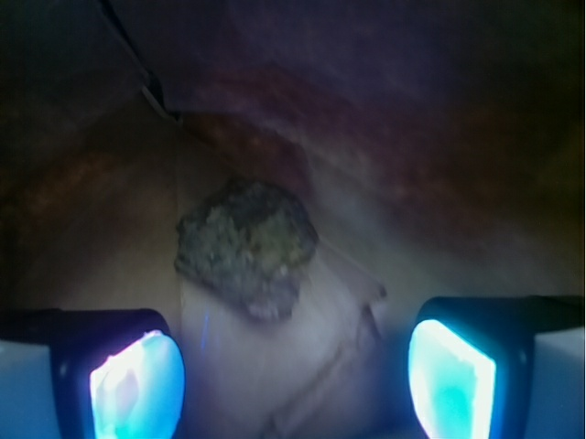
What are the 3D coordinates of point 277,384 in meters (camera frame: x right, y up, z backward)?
(0.000, -0.043, -0.080)

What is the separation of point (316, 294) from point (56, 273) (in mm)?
78

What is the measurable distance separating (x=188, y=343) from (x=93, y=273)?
0.036 metres

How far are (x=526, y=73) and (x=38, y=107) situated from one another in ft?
0.349

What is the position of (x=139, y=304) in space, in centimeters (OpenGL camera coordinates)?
(-4.0, -2.3, -8.6)

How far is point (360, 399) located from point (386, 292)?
3.0 centimetres

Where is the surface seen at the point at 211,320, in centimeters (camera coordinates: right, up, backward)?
(-1.9, -2.7, -8.5)

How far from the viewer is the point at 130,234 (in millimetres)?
92

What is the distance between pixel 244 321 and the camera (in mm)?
85

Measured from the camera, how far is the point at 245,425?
0.077m

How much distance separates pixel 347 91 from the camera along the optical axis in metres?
0.072

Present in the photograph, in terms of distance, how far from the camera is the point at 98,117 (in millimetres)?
79

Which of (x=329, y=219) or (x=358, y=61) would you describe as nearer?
(x=358, y=61)

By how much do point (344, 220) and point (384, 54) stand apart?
4.8cm

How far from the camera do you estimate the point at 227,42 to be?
0.214ft

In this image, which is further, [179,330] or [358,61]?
[179,330]

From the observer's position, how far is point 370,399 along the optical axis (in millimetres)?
79

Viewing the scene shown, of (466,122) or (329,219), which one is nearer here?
(466,122)

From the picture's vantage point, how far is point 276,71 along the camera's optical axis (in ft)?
0.235

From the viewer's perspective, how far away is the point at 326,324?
3.35 inches

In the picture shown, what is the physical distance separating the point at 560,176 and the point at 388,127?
1.67 inches
